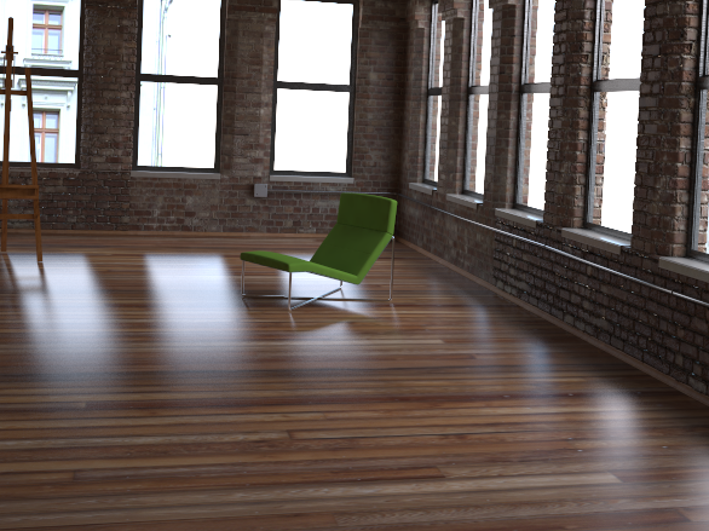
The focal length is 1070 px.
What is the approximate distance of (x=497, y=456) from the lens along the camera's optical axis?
4628 mm

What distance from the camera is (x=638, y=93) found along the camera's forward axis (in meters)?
6.69

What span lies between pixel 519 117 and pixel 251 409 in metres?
4.46

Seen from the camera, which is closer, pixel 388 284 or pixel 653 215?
pixel 653 215

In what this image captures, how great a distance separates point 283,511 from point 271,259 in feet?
13.1

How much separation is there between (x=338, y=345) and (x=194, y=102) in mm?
5925

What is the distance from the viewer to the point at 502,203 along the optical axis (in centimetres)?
896

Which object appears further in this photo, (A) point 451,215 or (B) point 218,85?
(B) point 218,85

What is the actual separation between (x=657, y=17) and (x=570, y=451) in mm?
2765

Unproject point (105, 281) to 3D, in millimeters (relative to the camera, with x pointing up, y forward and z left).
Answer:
(-114, 8734, 1964)

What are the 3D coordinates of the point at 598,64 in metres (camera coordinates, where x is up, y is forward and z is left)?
(1.40, 7.32, -1.71)

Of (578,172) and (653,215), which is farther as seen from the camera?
(578,172)

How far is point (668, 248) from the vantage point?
20.0 ft

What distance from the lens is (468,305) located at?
27.0ft

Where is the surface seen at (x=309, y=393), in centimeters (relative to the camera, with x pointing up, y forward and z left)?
(-64, 555, 22)

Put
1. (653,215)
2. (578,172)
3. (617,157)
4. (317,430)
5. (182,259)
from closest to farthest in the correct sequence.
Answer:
(317,430) → (653,215) → (617,157) → (578,172) → (182,259)

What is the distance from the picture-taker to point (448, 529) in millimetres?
3824

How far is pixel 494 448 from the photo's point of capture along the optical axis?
187 inches

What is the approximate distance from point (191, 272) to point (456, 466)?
5.22 meters

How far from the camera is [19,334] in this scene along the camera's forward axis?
6.70 m

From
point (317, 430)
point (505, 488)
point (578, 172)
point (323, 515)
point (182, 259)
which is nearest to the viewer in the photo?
point (323, 515)

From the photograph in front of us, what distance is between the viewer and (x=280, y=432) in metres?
4.89

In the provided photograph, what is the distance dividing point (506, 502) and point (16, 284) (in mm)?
5390
